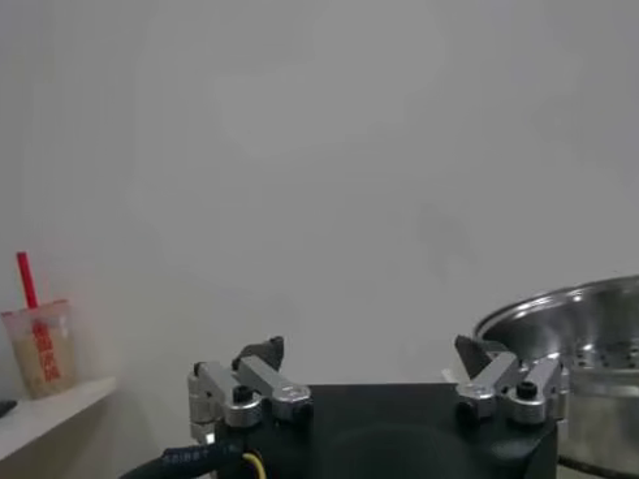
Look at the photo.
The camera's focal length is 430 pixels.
Roughly how far is the spot at (391,346) from the spot at (604,146) in the actual scene (centimeters)? Answer: 44.9 centimetres.
Work out how far the spot at (206,199) is from the camera's viewpoint. [centimeters] Answer: 70.6 centimetres.
Is it the case that the spot at (604,146) is closer to the camera than the spot at (70,439)? Answer: Yes.
Any idea how far the spot at (206,199) is from the spot at (266,83) (centimeters)? Answer: 20.8 centimetres.
Work out how far the spot at (44,288) is from the camera's viewpoint. [centimeters] Answer: 75.1 centimetres.
